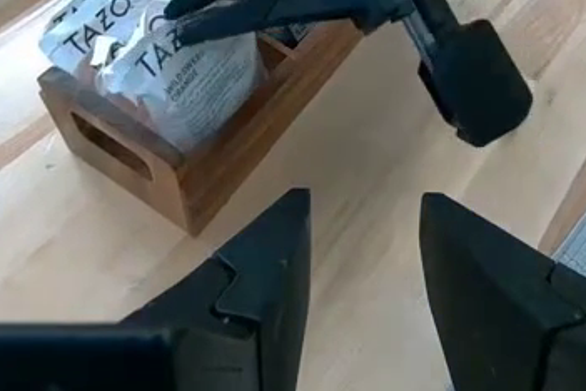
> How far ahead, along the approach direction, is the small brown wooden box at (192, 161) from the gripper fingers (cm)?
roughly 10.6 cm
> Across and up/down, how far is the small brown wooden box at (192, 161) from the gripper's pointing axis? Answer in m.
left by 0.066 m / down by 0.034 m
